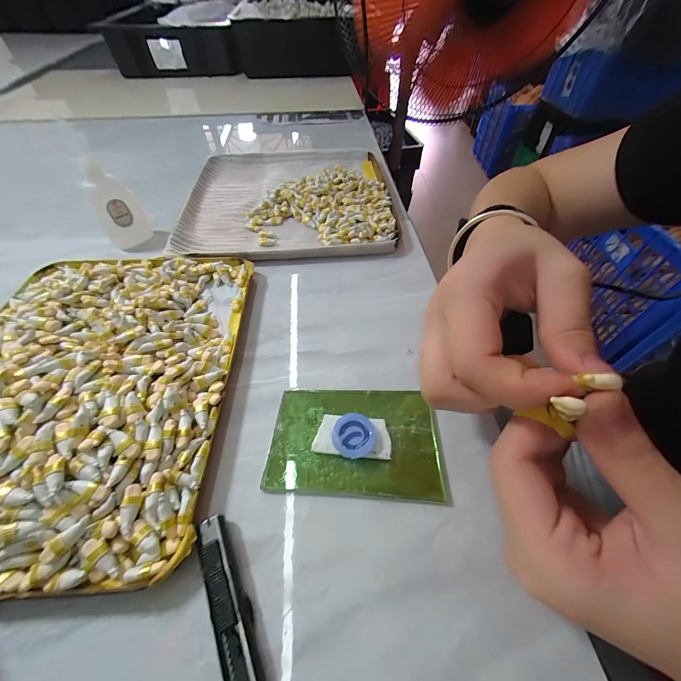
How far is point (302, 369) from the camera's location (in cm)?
22.4

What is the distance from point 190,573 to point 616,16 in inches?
80.21

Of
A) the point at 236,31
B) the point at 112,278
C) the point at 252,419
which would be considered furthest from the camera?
the point at 236,31

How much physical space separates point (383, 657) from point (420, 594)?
29 millimetres

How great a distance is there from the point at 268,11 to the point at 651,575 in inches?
50.20

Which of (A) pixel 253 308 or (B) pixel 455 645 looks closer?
(B) pixel 455 645

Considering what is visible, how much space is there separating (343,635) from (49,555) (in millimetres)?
142

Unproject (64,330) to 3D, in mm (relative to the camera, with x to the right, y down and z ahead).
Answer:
(-200, -8, 216)

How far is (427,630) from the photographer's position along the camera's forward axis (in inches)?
5.42

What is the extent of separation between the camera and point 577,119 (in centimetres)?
145.9

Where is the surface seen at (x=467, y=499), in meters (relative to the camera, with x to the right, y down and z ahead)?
(0.072, 0.091, 0.171)

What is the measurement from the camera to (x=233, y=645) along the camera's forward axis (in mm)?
130

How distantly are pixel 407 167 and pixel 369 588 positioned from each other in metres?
1.74

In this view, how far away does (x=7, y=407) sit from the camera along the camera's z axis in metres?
0.17

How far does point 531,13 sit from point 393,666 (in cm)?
97.6

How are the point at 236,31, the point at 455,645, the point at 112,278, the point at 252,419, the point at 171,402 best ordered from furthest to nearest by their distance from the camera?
the point at 236,31 > the point at 112,278 > the point at 252,419 > the point at 171,402 > the point at 455,645

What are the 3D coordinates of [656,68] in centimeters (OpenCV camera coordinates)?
(137.9, -118.7, 130.7)

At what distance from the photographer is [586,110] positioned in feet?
4.70

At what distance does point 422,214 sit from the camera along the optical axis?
1.97m

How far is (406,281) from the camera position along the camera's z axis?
288mm

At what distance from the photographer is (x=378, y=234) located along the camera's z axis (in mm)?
315

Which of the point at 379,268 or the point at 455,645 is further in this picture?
the point at 379,268

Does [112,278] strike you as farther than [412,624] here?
Yes
